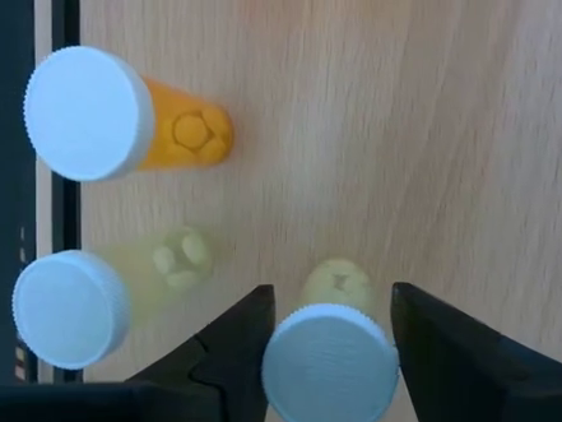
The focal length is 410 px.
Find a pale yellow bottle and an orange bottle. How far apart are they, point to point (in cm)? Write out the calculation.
Pale yellow bottle: at (331, 361), depth ≈ 7.7 cm
Orange bottle: at (92, 115), depth ≈ 7.8 cm
Offset across the image ≈ 6.5 cm
Depth offset = 7.8 − 7.7 = 0.1 cm
Straight-line distance = √(offset across the image² + depth offset²) = √(6.5² + 0.1²) = 6.5 cm
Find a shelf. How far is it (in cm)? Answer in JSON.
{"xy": [418, 149], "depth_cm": 12.9}
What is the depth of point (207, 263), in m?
0.14
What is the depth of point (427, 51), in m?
0.12
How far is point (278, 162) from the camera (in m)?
0.14
